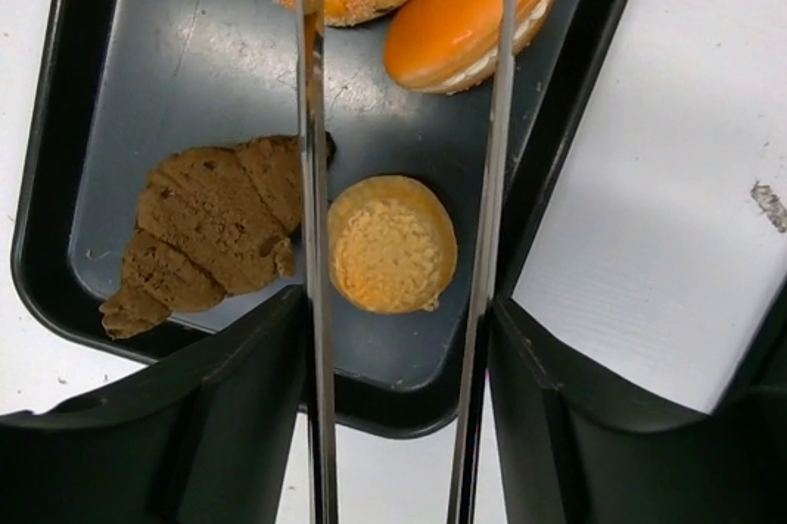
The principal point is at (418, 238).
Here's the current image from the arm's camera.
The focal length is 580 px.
Query: How is the round tan bun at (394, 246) positioned relative to the gripper's fingertips? Answer with x, y, z in centimetres, where the camera axes are x forward, y left, z up.
Result: (11.2, 0.5, 1.3)
